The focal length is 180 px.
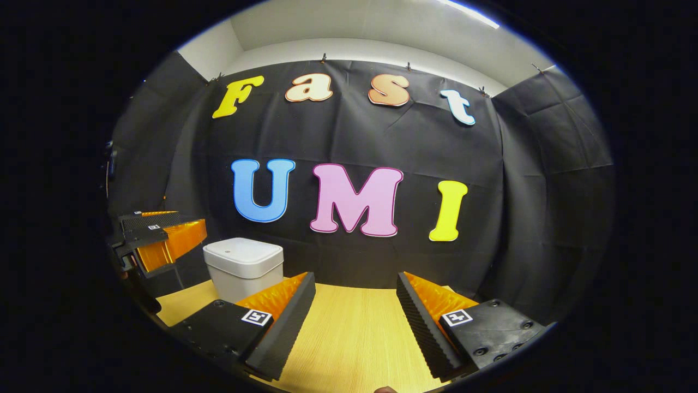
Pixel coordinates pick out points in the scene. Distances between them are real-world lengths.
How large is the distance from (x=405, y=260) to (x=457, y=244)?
265 millimetres

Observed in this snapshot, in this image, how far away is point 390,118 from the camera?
70.2 cm

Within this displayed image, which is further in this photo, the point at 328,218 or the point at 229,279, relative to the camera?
the point at 328,218

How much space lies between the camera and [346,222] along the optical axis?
683mm

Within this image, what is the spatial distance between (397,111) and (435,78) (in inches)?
20.72

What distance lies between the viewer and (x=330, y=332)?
39.4 centimetres

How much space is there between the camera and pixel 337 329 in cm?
41.4

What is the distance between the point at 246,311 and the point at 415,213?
69.5 cm

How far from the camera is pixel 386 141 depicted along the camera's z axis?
685 millimetres

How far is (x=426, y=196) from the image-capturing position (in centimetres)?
67.5

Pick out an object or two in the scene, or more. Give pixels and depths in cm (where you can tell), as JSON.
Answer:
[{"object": "back wall", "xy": [349, 136], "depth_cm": 68.7}, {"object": "garbage bin", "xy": [245, 270], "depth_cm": 31.2}, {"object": "worktop", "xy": [354, 339]}]

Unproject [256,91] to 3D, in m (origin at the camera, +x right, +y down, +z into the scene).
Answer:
(-0.485, -0.634, 0.628)

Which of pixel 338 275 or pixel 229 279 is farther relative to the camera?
pixel 338 275

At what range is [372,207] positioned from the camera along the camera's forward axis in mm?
675

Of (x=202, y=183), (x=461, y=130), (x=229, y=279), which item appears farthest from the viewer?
(x=461, y=130)

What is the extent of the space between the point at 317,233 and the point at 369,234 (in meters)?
0.215

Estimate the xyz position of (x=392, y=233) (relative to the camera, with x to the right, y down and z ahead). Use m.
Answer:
(0.168, 0.147, 0.680)

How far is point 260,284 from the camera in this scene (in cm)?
34.2
